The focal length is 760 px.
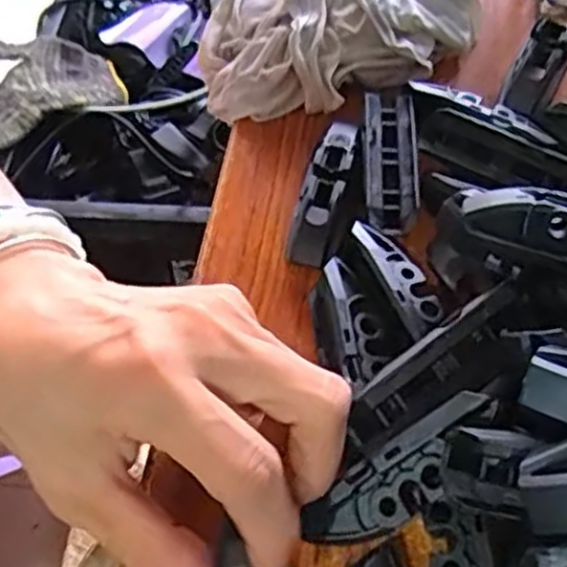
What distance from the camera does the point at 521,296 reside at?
0.817 ft

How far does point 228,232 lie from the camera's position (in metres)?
0.314

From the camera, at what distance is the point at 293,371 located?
0.215 metres

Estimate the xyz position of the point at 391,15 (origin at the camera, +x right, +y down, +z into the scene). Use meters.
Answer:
(0.049, -0.122, 0.333)

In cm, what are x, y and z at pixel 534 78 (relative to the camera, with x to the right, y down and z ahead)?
(11.4, -9.2, 33.2)

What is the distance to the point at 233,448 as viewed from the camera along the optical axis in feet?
0.669

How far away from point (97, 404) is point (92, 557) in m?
0.271

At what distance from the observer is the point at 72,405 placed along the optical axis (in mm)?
212

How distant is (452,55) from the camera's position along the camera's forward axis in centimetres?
35.4

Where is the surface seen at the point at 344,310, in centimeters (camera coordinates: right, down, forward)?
(2.2, 0.9, 26.9)

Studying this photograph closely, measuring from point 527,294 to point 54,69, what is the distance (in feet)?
2.128

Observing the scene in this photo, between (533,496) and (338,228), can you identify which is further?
(338,228)

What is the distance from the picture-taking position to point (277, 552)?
217 millimetres

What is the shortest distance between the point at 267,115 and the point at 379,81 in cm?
5.4

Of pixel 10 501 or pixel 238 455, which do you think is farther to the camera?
pixel 10 501

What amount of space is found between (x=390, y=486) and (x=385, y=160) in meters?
0.135

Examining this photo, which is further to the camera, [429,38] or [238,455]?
[429,38]

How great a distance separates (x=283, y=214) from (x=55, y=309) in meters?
0.109

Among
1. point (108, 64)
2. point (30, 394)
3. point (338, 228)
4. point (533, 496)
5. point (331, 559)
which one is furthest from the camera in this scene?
point (108, 64)

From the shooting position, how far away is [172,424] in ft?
0.668

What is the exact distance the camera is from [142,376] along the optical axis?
203 millimetres

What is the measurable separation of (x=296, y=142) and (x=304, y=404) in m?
0.152

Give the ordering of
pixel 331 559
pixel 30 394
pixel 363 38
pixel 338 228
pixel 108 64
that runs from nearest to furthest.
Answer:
pixel 30 394
pixel 331 559
pixel 338 228
pixel 363 38
pixel 108 64
